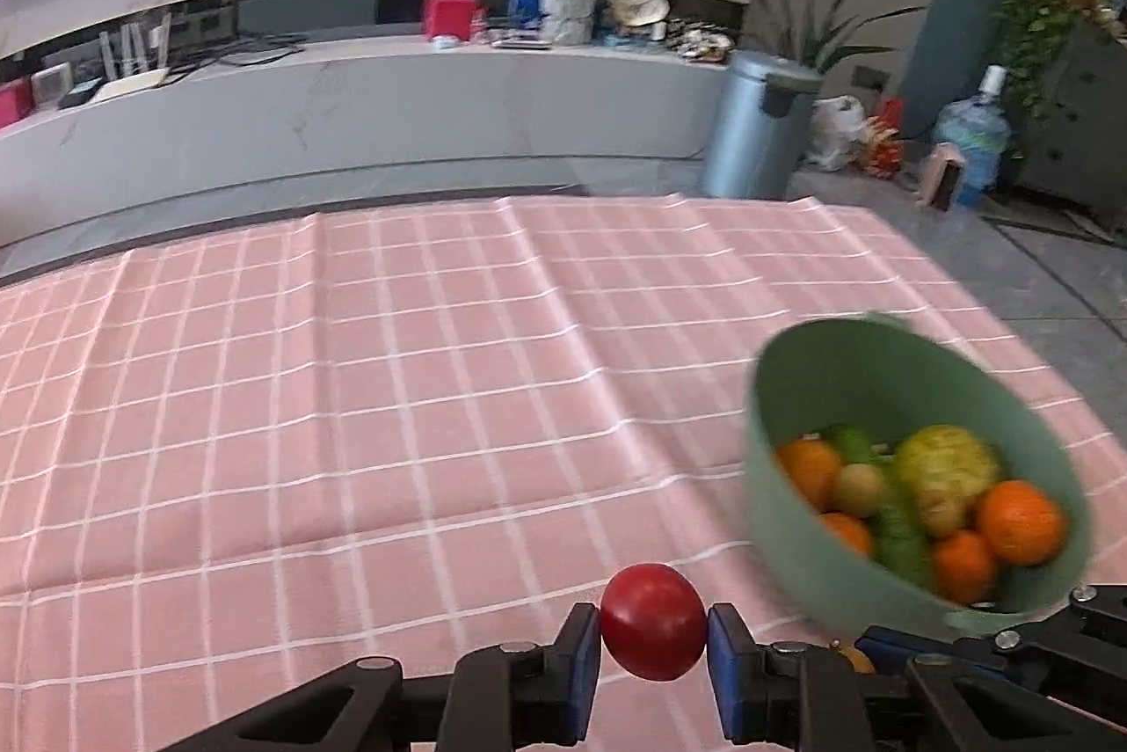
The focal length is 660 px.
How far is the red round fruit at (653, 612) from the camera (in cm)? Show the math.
Real size ≈ 2.9 cm
Endpoints: (653, 563), (653, 681)
Size in the image = 681 - 563 = 118 px
Distance from the camera = focal length · real size / size in the image = 660 · 2.9 / 118 = 16.2 cm
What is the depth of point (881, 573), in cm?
23.6
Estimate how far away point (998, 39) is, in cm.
201.3
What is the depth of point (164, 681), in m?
0.213
